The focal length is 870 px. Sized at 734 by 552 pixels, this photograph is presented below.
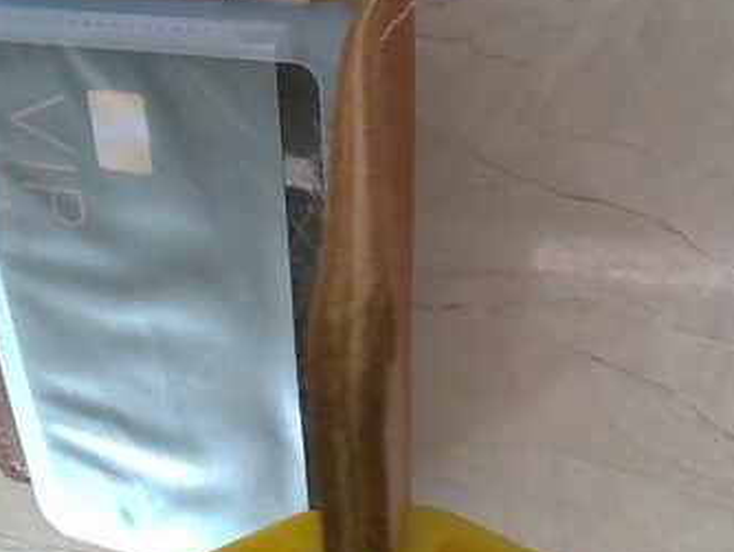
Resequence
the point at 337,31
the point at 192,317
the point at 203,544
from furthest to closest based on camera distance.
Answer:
the point at 203,544, the point at 192,317, the point at 337,31

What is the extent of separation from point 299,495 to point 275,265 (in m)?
0.038

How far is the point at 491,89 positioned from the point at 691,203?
0.031 meters

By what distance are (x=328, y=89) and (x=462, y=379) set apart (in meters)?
0.059

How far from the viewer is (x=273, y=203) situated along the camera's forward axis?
10.8 centimetres

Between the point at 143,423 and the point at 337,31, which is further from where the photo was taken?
the point at 143,423

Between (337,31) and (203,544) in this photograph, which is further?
(203,544)

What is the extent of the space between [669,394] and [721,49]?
0.172 ft

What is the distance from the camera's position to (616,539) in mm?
148

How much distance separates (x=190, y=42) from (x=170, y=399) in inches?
2.11

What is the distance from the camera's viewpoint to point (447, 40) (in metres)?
0.114

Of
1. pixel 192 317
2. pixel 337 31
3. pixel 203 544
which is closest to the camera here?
pixel 337 31

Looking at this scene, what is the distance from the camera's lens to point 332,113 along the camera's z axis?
10.1 cm

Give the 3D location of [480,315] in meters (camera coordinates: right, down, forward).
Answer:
(0.017, 0.006, 0.133)

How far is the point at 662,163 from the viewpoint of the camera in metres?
0.115

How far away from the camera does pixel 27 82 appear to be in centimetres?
11.2

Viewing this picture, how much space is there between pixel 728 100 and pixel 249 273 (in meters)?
0.066

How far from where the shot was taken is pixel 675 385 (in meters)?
0.131

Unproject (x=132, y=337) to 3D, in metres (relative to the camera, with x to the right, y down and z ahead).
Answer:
(-0.034, 0.009, 0.125)

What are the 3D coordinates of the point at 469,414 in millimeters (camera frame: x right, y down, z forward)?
(17, 22, 143)

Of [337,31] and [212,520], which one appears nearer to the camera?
[337,31]

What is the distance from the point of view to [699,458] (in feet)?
0.446

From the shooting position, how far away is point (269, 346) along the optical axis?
0.118m
